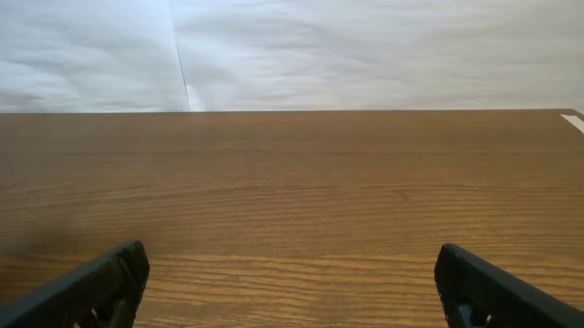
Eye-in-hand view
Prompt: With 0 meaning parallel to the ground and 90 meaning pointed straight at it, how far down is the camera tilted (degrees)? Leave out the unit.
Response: 33

